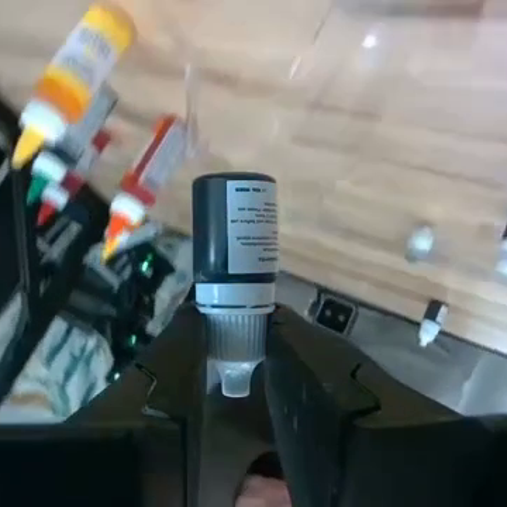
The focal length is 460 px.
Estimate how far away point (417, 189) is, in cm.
31.8
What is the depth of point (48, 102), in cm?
28.6
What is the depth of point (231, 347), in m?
0.095
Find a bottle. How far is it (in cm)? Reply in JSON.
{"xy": [103, 35], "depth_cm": 29.8}
